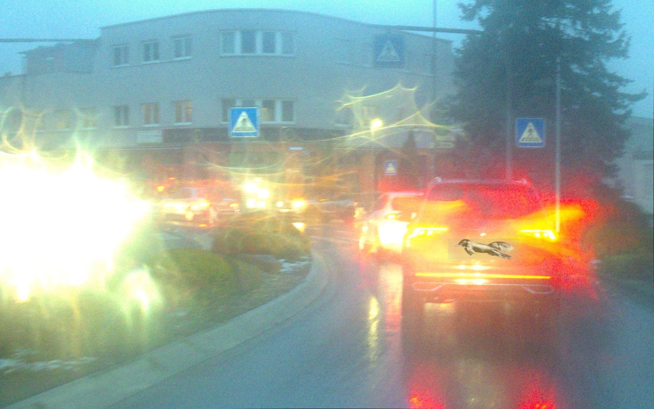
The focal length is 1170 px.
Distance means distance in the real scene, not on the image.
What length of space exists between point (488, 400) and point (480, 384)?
220 millimetres

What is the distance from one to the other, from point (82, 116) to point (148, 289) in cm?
6101

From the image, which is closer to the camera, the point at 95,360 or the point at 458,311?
the point at 95,360

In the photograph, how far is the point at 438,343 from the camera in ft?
40.4

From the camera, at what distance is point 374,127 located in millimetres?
66749

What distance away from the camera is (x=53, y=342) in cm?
927

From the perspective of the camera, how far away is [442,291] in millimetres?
12429

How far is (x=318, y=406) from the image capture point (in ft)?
26.1

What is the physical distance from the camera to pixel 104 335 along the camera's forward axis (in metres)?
9.28

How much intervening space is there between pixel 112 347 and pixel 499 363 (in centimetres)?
462

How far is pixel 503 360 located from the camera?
12.4 meters

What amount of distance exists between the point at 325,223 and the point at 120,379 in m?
21.5

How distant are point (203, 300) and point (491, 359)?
311 cm

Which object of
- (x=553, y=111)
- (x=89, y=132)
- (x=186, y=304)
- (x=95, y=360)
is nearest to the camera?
(x=95, y=360)

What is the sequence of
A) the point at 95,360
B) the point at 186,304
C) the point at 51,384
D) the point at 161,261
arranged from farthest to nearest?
the point at 161,261 → the point at 186,304 → the point at 95,360 → the point at 51,384

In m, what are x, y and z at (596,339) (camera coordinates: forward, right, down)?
(12.12, 2.82, 1.43)

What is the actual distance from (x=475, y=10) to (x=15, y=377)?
1496 inches

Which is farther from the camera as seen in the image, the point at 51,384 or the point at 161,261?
the point at 161,261

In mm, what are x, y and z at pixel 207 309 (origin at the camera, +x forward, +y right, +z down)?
(11122, -1112, 1029)

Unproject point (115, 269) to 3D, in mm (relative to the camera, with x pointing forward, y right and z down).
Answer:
(11777, -2106, 688)

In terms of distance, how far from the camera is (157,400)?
342 inches

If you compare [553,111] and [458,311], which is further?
[553,111]

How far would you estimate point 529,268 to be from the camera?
40.5 feet
